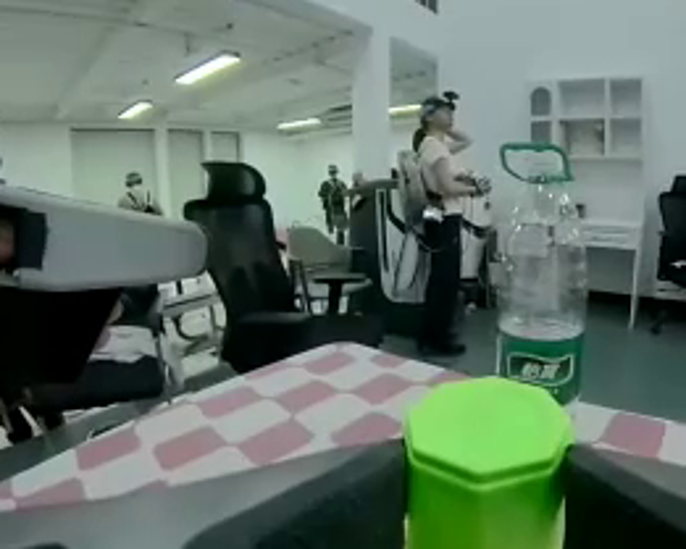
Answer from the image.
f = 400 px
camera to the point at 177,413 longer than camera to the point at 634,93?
no

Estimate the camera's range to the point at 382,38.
3.07 m

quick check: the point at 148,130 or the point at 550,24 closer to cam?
the point at 550,24

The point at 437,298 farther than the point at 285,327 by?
1.03 m

